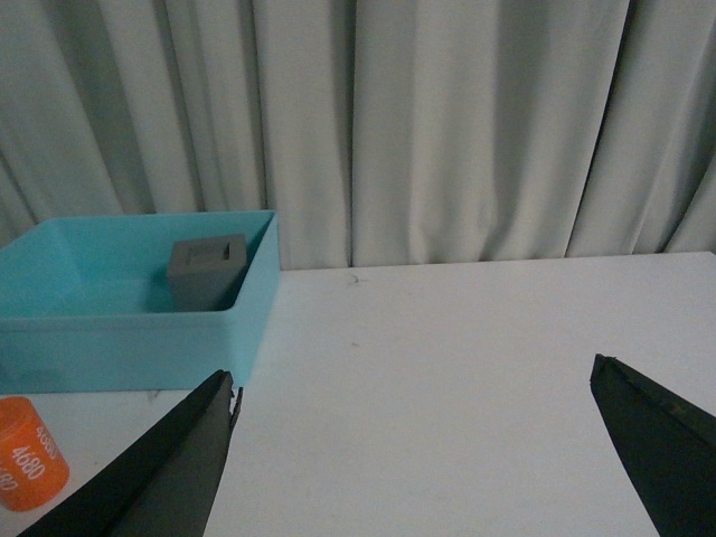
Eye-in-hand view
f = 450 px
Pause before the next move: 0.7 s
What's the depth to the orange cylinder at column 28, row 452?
The range from the camera to the orange cylinder at column 28, row 452 is 0.333 m.
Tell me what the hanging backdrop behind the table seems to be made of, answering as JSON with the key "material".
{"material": "fabric"}
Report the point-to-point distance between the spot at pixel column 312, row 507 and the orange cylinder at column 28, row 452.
Measured in 3D, the distance from the spot at pixel column 312, row 507 to the orange cylinder at column 28, row 452 is 0.219 m.
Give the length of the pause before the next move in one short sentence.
The pause before the next move is 0.7 s.
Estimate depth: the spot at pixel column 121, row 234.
The distance from the camera to the spot at pixel column 121, row 234 is 0.605 m.
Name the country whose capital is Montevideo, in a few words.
Uruguay
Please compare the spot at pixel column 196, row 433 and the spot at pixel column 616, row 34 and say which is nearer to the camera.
Of the spot at pixel column 196, row 433 and the spot at pixel column 616, row 34, nearest the camera position is the spot at pixel column 196, row 433.
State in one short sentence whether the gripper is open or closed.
The gripper is open.
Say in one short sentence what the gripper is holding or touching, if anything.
The gripper isn't holding anything.
